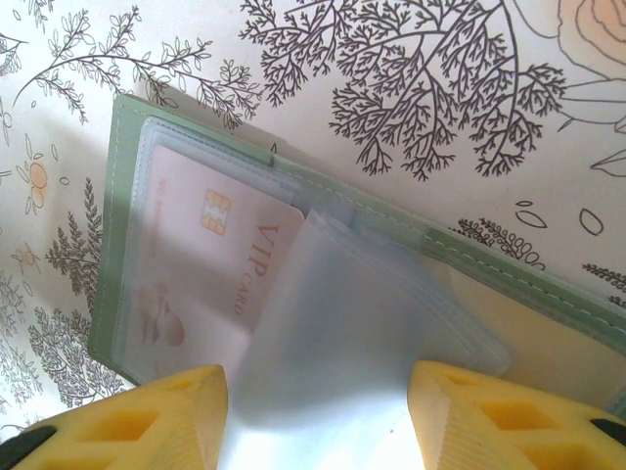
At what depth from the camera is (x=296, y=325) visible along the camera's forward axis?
9.7 centimetres

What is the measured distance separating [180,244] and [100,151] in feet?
0.189

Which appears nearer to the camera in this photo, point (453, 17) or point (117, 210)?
point (453, 17)

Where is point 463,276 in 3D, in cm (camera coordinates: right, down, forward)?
(3.3, 0.9, 8.6)

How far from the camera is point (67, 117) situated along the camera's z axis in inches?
5.79

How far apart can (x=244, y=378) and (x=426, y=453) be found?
0.052 m

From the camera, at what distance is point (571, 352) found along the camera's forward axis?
3.10 inches

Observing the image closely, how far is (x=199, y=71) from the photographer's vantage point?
0.113 metres

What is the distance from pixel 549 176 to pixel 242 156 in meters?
0.072

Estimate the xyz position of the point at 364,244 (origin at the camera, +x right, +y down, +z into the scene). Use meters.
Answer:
(0.011, 0.002, 0.090)

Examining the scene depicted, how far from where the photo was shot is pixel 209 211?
0.108 meters

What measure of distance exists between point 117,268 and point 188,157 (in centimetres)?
5.5

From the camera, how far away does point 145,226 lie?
12.2cm

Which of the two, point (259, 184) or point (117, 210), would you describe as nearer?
point (259, 184)

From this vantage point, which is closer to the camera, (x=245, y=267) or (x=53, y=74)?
(x=245, y=267)

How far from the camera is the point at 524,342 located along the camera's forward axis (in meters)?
0.082

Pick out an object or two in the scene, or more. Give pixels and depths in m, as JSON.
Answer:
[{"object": "holder", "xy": [117, 196], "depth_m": 0.126}]

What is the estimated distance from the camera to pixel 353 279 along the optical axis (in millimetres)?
90
